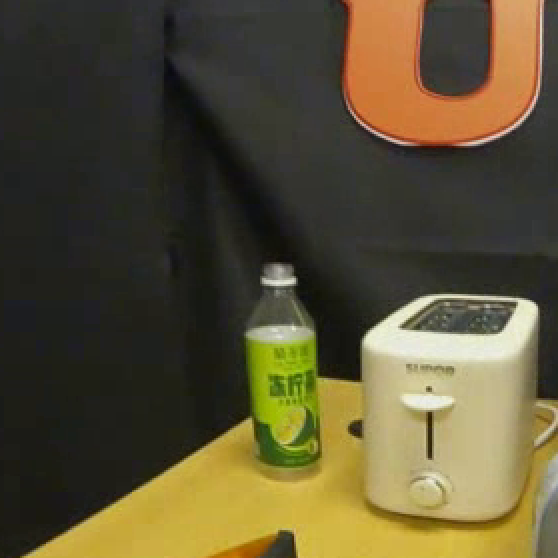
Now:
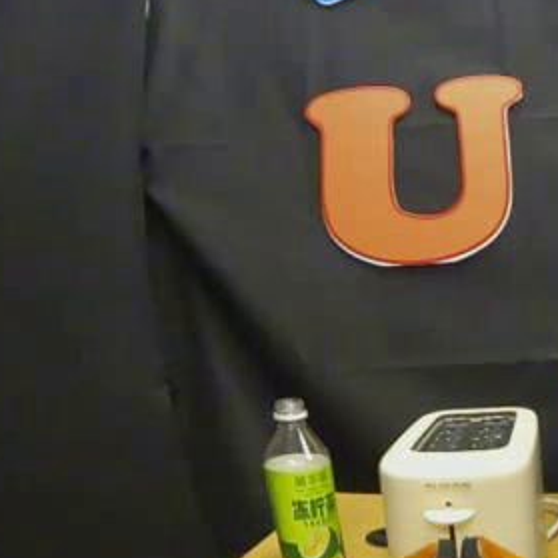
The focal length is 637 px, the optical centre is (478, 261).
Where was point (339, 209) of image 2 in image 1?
[360, 84]
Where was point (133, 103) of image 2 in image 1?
out of view
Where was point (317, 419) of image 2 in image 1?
[307, 290]
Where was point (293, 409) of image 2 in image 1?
[282, 274]
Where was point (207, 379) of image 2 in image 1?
[210, 252]
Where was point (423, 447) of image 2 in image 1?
[413, 326]
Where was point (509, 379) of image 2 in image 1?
[516, 272]
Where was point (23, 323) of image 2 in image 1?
[25, 188]
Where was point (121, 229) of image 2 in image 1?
[135, 99]
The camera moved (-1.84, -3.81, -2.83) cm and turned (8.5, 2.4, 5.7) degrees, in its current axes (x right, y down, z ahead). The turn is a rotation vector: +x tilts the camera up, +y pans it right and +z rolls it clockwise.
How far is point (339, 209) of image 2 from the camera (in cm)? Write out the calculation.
Same point in image 1: (360, 84)
Lens distortion: too large to triangulate
Estimated depth ~ 84.7 cm
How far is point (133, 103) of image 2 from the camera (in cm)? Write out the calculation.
Same point in image 1: out of view, so can't triangulate
Estimated depth ~ 81.9 cm
